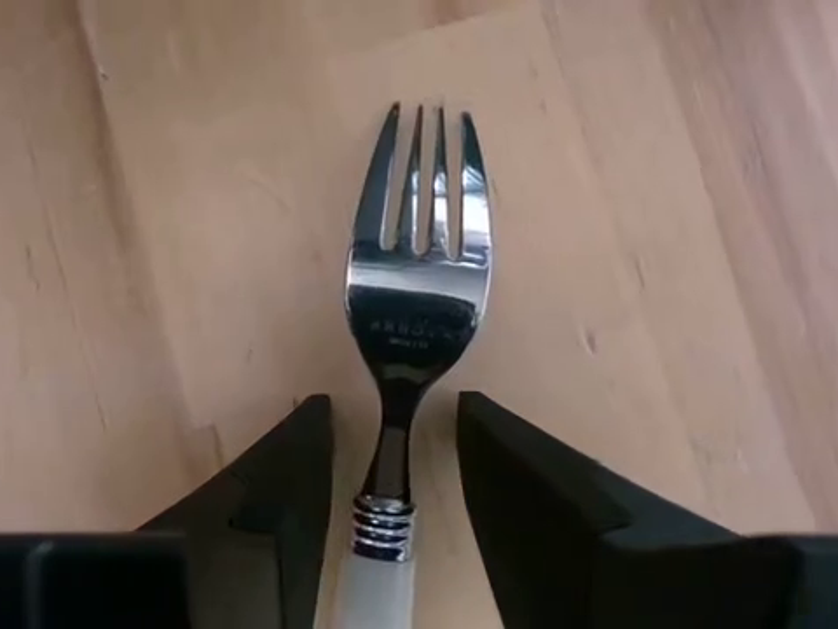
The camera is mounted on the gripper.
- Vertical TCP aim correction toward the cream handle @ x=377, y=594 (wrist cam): down
